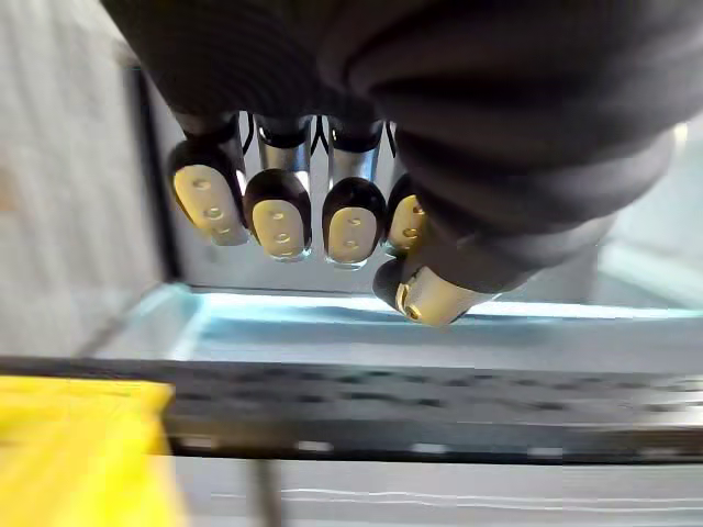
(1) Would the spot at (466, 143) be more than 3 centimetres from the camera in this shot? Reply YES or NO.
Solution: YES
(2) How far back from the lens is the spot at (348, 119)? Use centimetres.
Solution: 8.8
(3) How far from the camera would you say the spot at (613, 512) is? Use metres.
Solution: 0.235
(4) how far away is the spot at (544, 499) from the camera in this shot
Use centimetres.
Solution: 23.3
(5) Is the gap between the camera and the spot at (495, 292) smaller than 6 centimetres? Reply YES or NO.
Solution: NO
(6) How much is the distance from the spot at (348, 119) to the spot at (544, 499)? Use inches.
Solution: 11.0
